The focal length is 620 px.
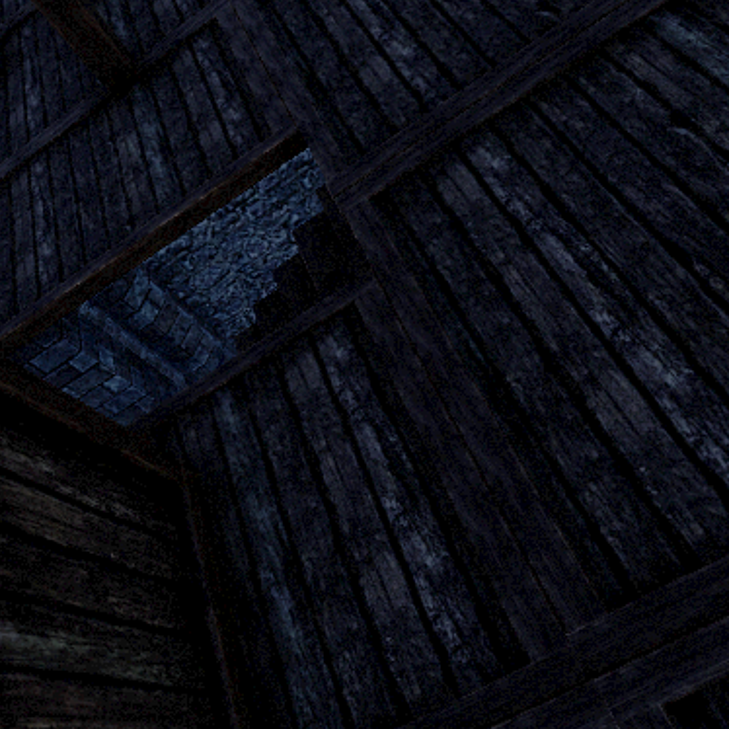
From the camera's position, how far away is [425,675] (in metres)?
2.26

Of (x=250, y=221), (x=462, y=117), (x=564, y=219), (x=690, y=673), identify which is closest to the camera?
(x=690, y=673)

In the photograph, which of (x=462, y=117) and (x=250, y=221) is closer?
(x=462, y=117)

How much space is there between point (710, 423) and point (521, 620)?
1.04 m

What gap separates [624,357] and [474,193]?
1333 millimetres

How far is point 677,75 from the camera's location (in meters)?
3.33

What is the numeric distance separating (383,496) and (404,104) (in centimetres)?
260

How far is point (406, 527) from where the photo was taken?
8.65 ft

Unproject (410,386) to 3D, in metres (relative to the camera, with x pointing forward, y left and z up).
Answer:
(2.99, -0.22, -0.13)

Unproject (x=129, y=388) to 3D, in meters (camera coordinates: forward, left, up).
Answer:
(5.67, 2.08, -0.26)

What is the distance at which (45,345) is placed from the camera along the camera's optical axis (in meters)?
5.09

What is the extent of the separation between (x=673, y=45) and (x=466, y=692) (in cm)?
334

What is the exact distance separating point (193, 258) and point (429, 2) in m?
12.3

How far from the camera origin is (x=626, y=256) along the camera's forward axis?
9.50 ft

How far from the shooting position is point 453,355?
2973mm

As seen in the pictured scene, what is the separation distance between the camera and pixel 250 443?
3274 millimetres

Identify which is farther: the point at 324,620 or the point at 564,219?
the point at 564,219

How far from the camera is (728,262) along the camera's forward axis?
8.74 ft

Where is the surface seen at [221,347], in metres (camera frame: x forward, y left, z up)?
(6.76, 1.50, 0.12)

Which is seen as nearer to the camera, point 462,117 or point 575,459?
point 575,459

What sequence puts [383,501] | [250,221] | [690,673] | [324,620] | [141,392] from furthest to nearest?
[250,221]
[141,392]
[383,501]
[324,620]
[690,673]

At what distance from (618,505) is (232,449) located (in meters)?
1.95

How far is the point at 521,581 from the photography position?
7.45 feet
